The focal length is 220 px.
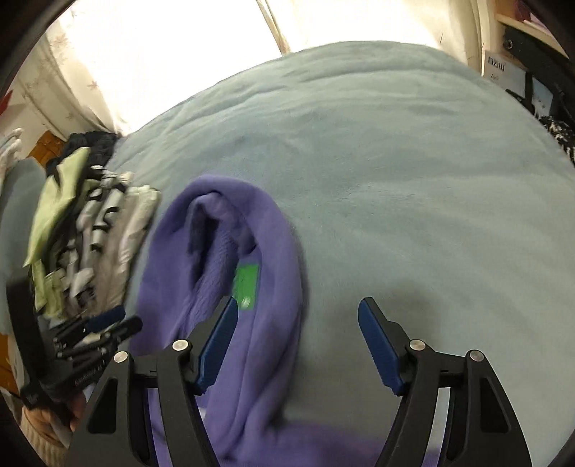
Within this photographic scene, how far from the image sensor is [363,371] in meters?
0.123

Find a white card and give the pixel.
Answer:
(498, 68)

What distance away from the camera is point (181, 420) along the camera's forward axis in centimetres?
3.8

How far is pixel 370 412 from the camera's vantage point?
0.108 metres

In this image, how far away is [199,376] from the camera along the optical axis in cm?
5.9

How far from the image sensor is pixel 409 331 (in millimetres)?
123

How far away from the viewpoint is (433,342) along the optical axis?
0.114 meters

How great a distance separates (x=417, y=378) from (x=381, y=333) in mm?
27

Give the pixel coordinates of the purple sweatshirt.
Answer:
(273, 259)

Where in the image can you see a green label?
(246, 286)

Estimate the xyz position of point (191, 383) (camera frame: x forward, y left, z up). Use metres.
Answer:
(0.056, 0.031, -0.045)

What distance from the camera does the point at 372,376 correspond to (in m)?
0.120

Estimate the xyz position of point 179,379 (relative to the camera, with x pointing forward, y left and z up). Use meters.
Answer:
(0.053, 0.033, -0.042)

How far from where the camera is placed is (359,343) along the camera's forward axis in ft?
0.431
